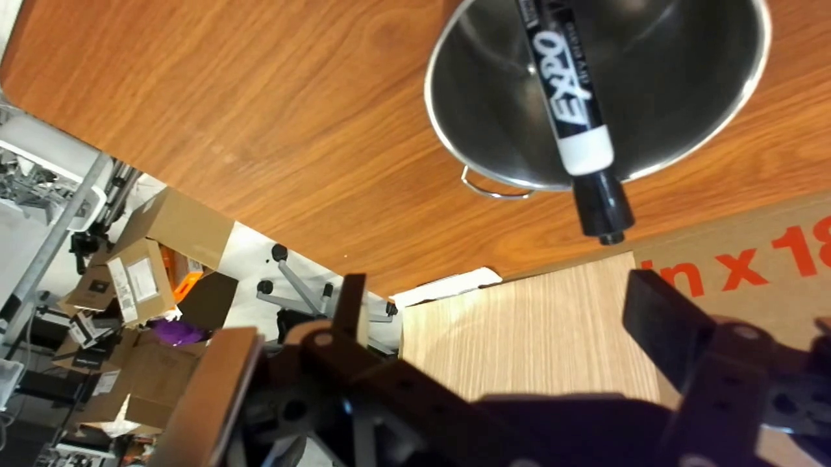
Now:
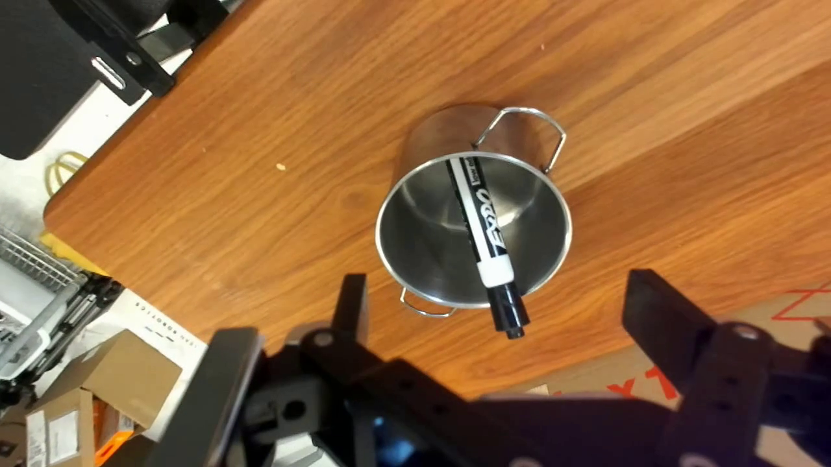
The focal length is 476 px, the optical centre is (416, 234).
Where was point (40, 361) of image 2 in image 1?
[106, 213]
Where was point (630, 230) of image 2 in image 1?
[809, 53]
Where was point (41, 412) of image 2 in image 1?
[118, 259]
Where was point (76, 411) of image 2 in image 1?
[147, 258]
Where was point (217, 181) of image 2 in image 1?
[194, 22]
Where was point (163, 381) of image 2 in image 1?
[220, 227]
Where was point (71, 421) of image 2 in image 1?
[145, 267]
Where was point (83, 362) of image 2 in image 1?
[143, 213]
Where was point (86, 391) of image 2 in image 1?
[151, 240]
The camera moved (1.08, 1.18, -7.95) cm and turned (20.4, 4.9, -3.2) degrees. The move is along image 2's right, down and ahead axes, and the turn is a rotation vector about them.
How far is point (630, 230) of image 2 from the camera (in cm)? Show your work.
Same point in image 1: (809, 53)
Lens distortion: small
With the camera's turn undone = (809, 53) rotated by (-20.4, -4.9, 3.2) degrees = (730, 254)
Disparity in x = 730 − 630 = 100 px
Pixels from centre = 730 − 416 = 314 px
Depth = (focal length × move right − pixels from centre × move ahead) ÷ disparity = (476 × 1.08 − 314 × (-7.95)) ÷ 100 = (514.08 − (-2496.3)) ÷ 100 = 3010.38 ÷ 100 = 30.1 cm
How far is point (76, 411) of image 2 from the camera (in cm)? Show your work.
Same point in image 1: (147, 258)
Lens distortion: small
With the camera's turn undone = (147, 258) rotated by (-20.4, -4.9, 3.2) degrees = (58, 426)
Disparity in x = 58 − 76 = -18 px
Pixels from centre = 58 − 416 = -358 px
Depth = (focal length × move right − pixels from centre × move ahead) ÷ disparity = (476 × 1.08 − (-358) × (-7.95)) ÷ (-18) = (514.08 − 2846.1) ÷ (-18) = -2332.02 ÷ (-18) = 129.6 cm
